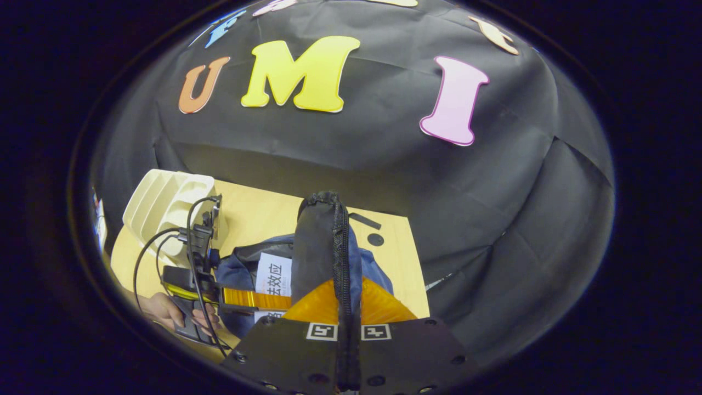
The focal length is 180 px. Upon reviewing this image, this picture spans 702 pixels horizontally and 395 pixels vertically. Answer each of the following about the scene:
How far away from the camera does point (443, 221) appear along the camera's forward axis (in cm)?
60.9

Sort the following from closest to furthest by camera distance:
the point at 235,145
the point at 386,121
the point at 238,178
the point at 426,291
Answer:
1. the point at 386,121
2. the point at 235,145
3. the point at 238,178
4. the point at 426,291

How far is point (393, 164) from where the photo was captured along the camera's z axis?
0.50m

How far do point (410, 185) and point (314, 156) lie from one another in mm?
320

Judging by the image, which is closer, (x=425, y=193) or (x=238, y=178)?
(x=425, y=193)

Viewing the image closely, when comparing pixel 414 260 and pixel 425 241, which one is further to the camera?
pixel 425 241

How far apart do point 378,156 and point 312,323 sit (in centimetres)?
50.1

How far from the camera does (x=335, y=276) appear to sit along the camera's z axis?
11.5 centimetres

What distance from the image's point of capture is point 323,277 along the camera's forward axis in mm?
130

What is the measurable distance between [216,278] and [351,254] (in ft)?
1.32

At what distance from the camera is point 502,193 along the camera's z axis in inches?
18.17

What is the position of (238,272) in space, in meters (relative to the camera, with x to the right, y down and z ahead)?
(-0.247, 0.151, 0.337)

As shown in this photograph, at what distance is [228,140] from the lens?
1.685 ft

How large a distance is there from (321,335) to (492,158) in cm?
63.3

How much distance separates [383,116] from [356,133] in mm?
94

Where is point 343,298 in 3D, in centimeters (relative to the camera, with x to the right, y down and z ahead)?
(-0.2, 5.8, 10.1)

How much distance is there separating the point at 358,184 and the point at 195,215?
484mm

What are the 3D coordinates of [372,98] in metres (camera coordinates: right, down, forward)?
(0.066, -0.343, 0.379)

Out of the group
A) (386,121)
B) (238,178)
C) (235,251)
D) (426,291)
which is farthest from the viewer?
(426,291)

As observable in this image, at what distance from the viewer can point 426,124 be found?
1.268ft

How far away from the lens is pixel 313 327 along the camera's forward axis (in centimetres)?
6.7

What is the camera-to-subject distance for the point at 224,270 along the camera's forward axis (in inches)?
13.23

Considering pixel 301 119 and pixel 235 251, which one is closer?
pixel 235 251
